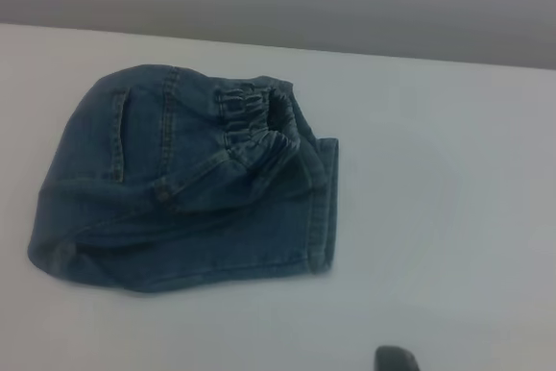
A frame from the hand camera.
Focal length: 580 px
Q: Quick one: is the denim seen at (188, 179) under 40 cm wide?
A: yes
